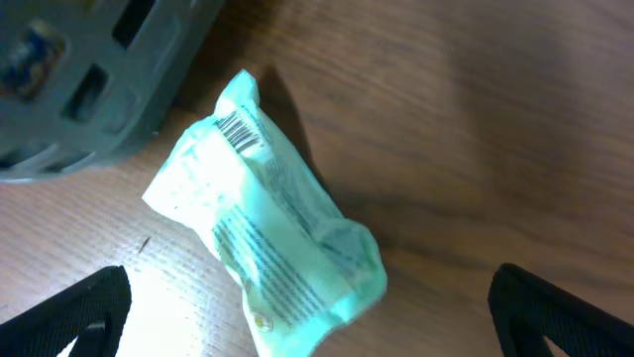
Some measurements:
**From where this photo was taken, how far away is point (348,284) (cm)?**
14.1 cm

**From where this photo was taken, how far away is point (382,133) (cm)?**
18.1 cm

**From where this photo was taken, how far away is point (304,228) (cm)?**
14.4 cm

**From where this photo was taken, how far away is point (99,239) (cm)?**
17.0 cm

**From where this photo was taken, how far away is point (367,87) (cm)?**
18.5 cm

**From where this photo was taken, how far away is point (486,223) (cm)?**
17.6 cm

